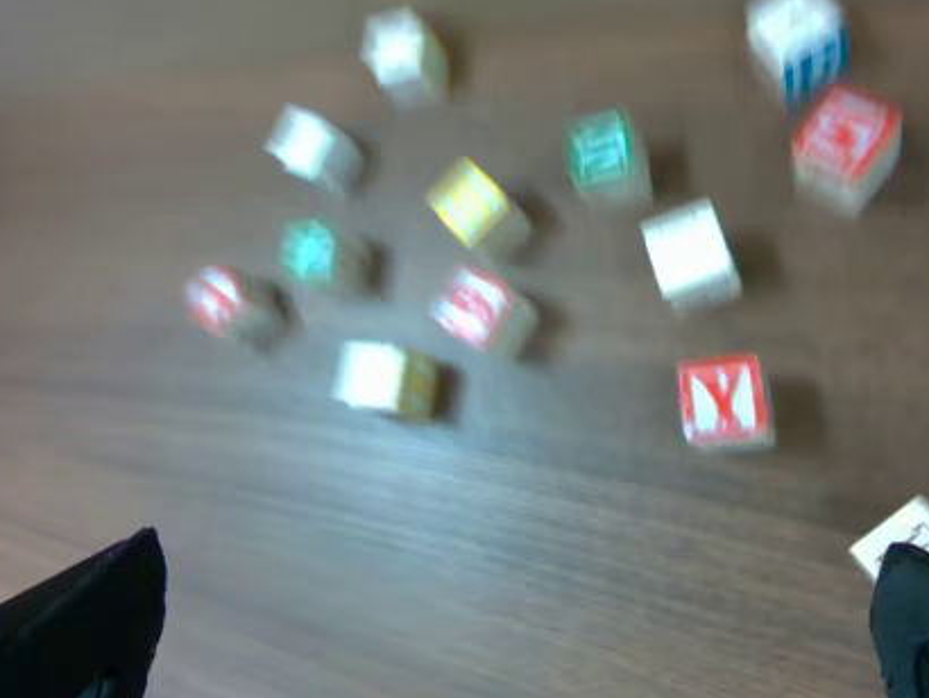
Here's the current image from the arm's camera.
For a viewer looking at a mirror reflection of this photo, which item sits on the left-hand side, the red-bordered wooden cube located at <719, 381> or the red-lettered cube located at <483, 311>?
the red-bordered wooden cube
Trimming the picture from its left side, which would disappear sooner: the plain pale cube located at <689, 254> or the red-lettered cube located at <483, 311>?
the red-lettered cube
With a gradient filter shading the lower part of the frame, which of the plain pale cube located at <689, 254> or the red-bordered wooden cube located at <719, 381> receives heavier shading?
the red-bordered wooden cube
With y growing downward, would a filter keeping objects whose y is greater than the y of the red-bordered wooden cube located at <719, 381> keep the plain pale cube located at <689, 254>?
no
